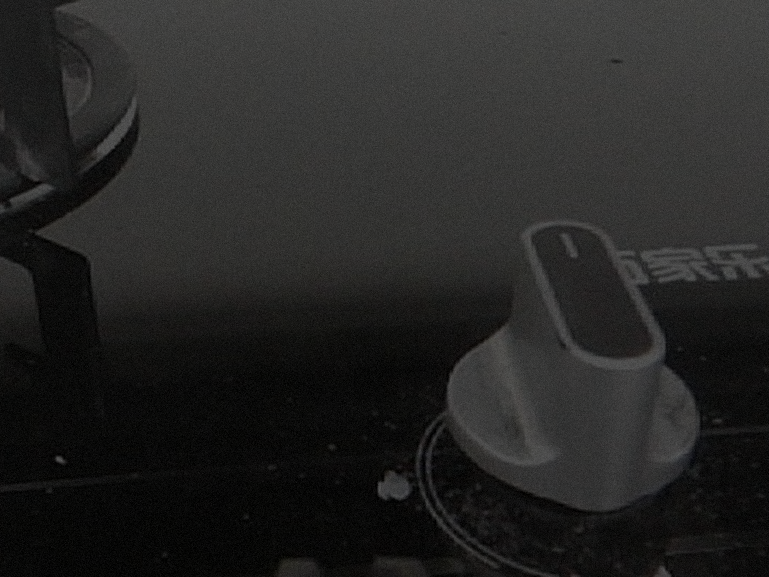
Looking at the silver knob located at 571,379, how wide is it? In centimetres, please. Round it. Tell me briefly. 4cm wide.
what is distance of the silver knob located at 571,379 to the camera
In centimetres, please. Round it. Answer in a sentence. It's 16cm away.
